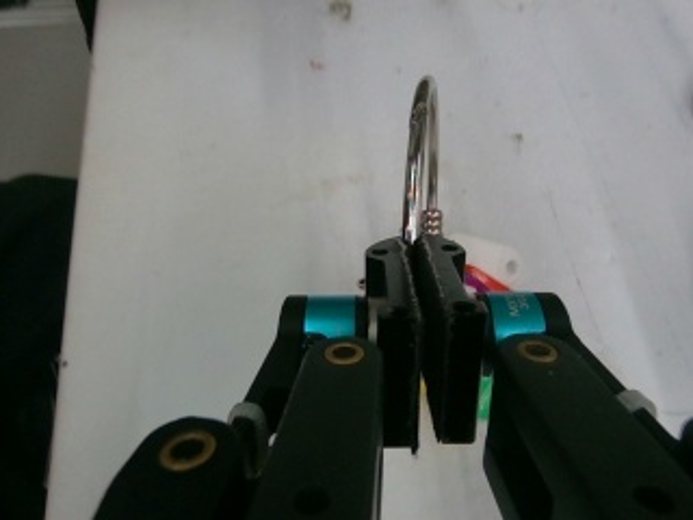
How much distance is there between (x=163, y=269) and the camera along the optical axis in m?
0.253

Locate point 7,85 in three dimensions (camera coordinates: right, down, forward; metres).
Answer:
(-0.811, -0.418, 1.142)

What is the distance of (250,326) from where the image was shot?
0.238 meters

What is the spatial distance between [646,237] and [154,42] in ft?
1.105

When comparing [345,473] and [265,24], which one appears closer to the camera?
[345,473]

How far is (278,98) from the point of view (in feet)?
0.993

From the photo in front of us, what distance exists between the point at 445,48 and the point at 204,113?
16.7cm

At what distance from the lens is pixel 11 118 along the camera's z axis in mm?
1097

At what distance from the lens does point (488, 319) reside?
0.081 metres

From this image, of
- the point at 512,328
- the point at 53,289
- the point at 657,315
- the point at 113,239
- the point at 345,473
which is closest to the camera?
the point at 345,473

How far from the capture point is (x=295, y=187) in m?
0.273

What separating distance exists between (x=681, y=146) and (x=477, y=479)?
23.3cm

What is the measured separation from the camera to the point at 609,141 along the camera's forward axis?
0.281m

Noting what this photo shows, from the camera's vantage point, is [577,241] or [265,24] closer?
[577,241]

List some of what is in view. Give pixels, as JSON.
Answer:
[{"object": "metal ring", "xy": [421, 163]}]

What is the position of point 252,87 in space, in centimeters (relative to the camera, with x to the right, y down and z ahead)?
(-6.1, -11.2, 30.8)

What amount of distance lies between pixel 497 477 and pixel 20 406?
39.5 centimetres

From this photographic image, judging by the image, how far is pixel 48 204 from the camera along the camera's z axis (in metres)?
0.383
